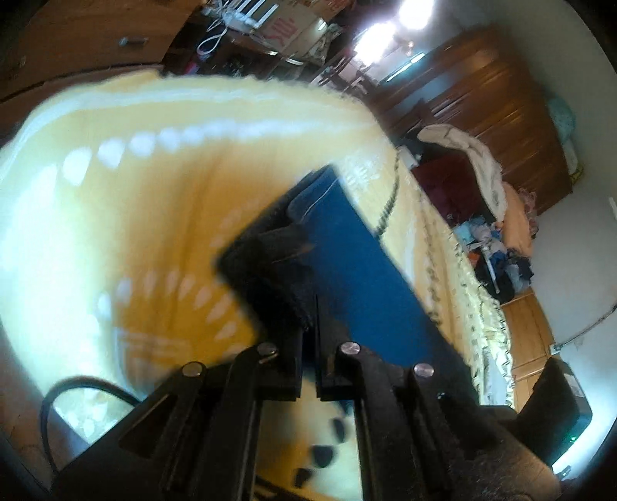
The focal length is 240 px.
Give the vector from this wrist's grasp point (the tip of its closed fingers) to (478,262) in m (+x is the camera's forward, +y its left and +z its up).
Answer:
(1.282, -1.312, -0.098)

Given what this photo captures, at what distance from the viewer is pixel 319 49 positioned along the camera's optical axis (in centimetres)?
118.2

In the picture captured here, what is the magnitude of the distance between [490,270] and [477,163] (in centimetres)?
76.8

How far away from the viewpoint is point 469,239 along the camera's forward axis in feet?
4.942

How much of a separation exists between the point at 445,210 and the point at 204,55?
1730 mm

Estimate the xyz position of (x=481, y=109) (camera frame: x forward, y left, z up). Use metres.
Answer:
(1.298, -1.484, 1.138)

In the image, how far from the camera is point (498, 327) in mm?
929

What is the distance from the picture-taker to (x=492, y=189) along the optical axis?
126.2 cm

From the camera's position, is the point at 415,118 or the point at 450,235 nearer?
the point at 450,235

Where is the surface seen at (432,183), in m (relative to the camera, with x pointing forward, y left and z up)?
(1.375, -0.859, 0.411)

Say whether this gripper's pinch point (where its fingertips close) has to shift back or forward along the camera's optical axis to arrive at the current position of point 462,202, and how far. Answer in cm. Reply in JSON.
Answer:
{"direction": "forward", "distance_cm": 125.3}

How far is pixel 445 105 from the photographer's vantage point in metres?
1.422

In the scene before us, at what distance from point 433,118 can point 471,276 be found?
49.31 inches

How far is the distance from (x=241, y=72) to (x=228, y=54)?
175 mm

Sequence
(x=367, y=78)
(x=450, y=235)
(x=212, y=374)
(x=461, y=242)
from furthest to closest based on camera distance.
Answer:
(x=367, y=78)
(x=461, y=242)
(x=450, y=235)
(x=212, y=374)

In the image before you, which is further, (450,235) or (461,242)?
(461,242)

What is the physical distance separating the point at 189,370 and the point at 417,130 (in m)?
1.932

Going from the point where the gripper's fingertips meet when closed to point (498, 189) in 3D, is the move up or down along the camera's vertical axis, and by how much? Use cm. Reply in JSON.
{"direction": "up", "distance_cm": 44.9}

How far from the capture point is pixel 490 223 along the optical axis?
1403mm

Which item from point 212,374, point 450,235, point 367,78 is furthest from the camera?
point 367,78

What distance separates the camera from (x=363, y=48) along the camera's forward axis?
97.65 inches

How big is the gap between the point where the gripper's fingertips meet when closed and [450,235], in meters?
1.384

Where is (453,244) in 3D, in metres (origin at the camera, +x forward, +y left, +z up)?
(1.138, -0.843, 0.005)

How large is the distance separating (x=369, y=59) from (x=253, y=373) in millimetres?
3765

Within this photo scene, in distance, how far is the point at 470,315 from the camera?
71.9 cm

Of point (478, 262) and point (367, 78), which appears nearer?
point (478, 262)

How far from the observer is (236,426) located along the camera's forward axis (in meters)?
0.044
